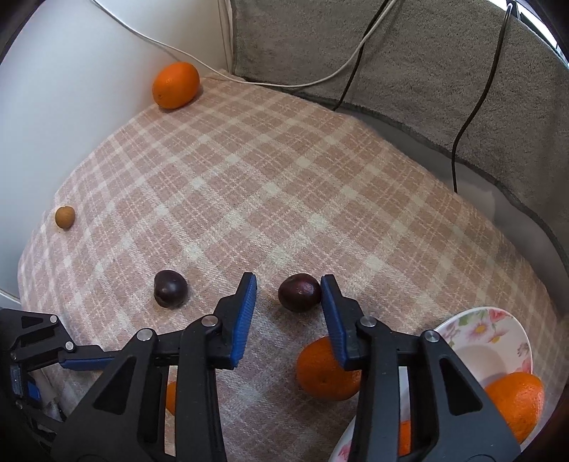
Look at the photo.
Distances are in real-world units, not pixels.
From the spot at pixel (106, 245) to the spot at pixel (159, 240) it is 0.06m.
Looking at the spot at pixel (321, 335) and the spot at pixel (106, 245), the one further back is the spot at pixel (106, 245).
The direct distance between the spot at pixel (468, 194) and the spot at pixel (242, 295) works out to 0.24m.
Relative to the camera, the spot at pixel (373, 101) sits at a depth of 0.20m.
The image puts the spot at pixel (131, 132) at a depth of 0.22m.
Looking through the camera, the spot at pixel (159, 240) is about 0.15m away.
